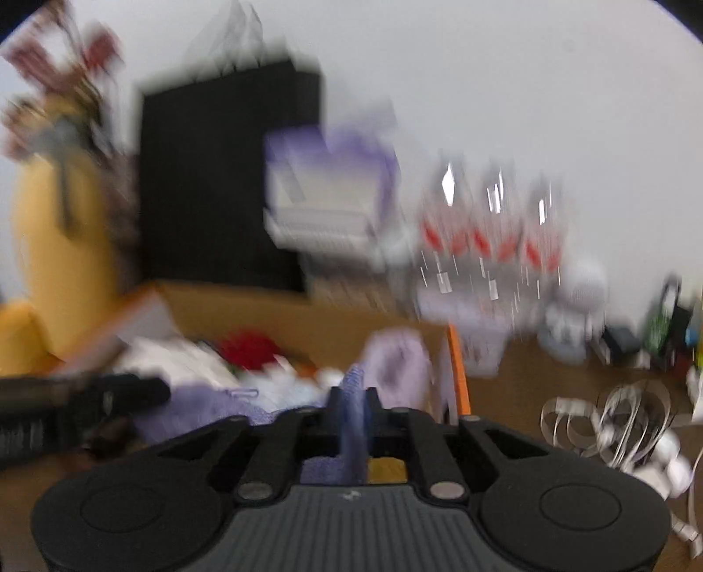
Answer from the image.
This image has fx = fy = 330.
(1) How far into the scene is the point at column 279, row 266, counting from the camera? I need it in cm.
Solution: 34.9 cm.
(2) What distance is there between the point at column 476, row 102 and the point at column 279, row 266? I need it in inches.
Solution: ~12.0 in
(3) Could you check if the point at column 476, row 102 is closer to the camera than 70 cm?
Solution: yes
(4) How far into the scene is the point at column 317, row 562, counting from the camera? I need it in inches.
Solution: Approximately 1.5 in.
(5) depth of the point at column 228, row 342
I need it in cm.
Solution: 29.4 cm, roughly.
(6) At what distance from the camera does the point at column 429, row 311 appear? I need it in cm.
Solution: Its depth is about 32.1 cm.
